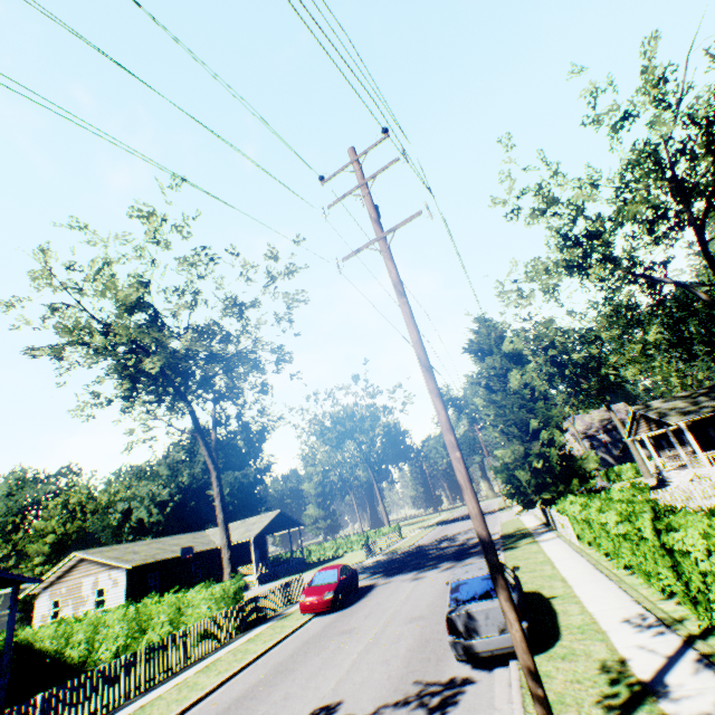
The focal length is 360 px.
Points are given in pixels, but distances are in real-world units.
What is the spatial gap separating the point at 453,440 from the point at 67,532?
9304cm

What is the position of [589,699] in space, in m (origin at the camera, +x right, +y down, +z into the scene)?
(3.73, 5.51, 5.75)

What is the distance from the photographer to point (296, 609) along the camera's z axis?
18828 millimetres

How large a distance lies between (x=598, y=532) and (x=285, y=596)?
16791mm

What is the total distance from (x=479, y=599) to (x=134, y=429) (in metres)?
29.0

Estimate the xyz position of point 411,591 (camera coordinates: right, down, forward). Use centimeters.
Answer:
(252, 1087, 1661)

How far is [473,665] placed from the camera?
815cm

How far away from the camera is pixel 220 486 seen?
21.9 metres

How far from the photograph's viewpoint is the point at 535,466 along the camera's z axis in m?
24.7

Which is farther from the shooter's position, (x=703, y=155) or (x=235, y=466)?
(x=235, y=466)

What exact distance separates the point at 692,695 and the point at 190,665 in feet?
51.3

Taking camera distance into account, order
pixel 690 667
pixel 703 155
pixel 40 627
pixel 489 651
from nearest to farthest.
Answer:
pixel 690 667
pixel 489 651
pixel 703 155
pixel 40 627

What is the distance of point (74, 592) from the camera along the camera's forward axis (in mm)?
29969

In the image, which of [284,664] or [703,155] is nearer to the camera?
[284,664]

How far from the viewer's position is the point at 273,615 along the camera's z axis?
1897 centimetres

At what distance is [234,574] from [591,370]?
46.9 metres

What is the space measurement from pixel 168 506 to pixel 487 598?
57.9 metres

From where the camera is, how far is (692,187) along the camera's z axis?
60.0ft

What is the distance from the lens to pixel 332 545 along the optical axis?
47.9m

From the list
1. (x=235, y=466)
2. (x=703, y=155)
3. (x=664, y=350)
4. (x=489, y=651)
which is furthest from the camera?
(x=235, y=466)

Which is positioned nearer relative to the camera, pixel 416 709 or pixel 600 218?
pixel 416 709

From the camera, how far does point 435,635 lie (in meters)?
10.5

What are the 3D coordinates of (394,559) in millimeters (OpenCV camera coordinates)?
(3026, 16305, 28906)
